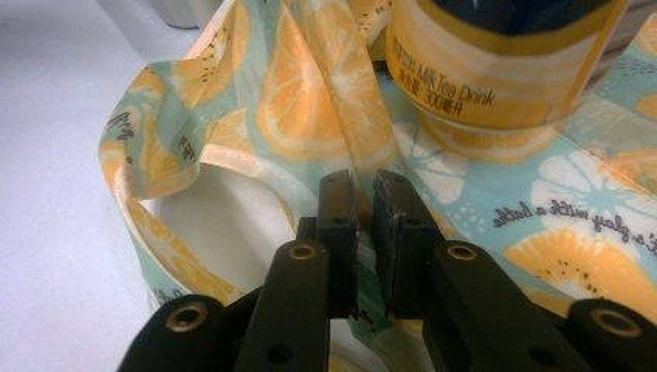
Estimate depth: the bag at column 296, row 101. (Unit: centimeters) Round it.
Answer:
~11 cm
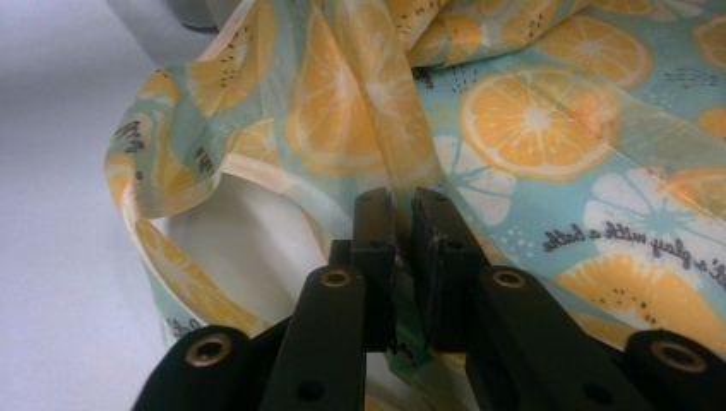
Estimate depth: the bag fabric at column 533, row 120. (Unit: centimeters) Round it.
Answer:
~13 cm
